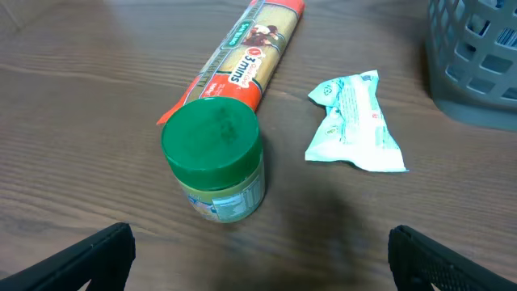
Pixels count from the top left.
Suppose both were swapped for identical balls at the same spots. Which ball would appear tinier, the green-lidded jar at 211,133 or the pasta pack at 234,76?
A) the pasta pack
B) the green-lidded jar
A
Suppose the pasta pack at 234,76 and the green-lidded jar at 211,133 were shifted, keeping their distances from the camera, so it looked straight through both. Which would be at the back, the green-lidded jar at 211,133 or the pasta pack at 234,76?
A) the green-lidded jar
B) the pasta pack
B
